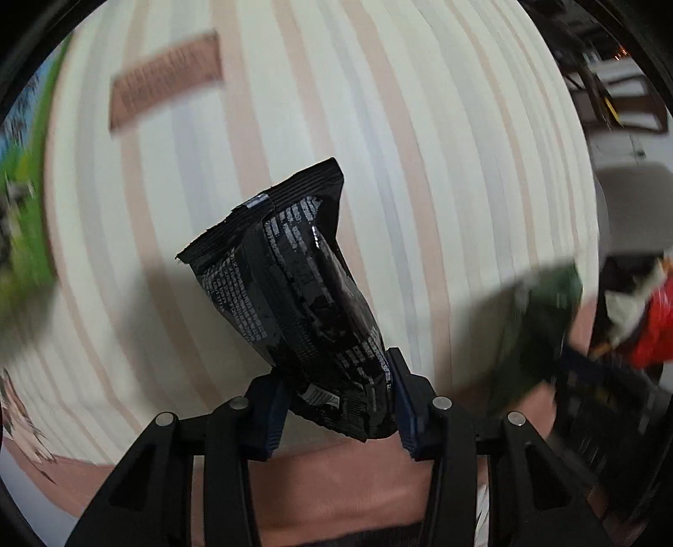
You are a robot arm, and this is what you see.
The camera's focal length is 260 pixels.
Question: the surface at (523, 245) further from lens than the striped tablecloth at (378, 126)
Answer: Yes

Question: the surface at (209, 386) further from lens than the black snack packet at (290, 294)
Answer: Yes

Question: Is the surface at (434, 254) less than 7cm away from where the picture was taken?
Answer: No

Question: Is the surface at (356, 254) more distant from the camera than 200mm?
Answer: No

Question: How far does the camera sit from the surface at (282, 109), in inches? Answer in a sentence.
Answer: The surface at (282, 109) has a depth from the camera of 3.1in.

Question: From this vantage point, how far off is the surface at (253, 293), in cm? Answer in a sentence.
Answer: Measured from the camera, the surface at (253, 293) is 7.2cm away.

